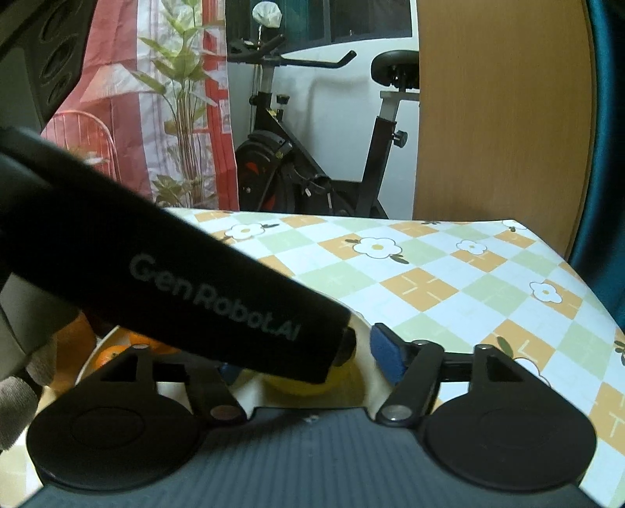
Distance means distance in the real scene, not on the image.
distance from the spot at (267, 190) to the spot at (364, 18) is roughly 957 mm
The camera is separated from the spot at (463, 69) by 357 mm.
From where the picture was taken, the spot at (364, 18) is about 1002 mm away.
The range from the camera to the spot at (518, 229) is 377 mm.
